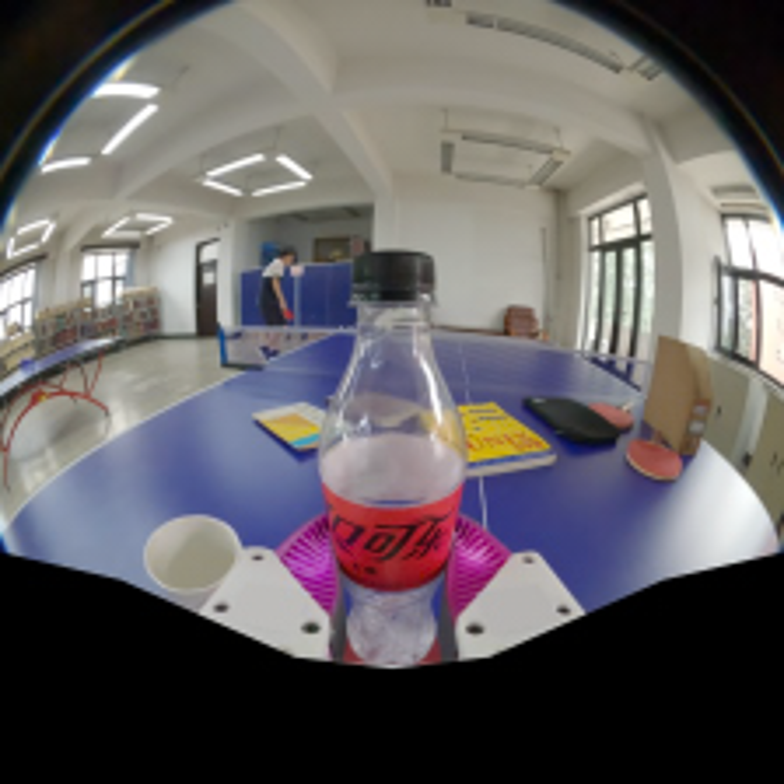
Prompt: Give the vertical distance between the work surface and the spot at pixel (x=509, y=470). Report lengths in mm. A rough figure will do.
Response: 0 millimeters

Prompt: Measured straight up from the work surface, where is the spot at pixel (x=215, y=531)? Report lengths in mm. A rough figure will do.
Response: 83 millimeters

